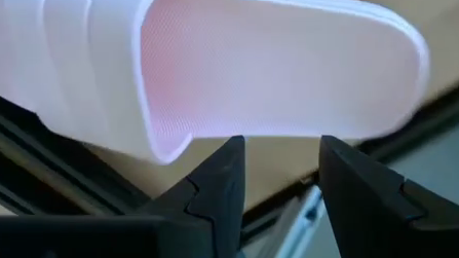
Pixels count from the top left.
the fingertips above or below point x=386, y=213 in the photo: above
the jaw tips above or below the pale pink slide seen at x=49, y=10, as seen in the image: below
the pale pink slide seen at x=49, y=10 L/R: left
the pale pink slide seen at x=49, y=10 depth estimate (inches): 6
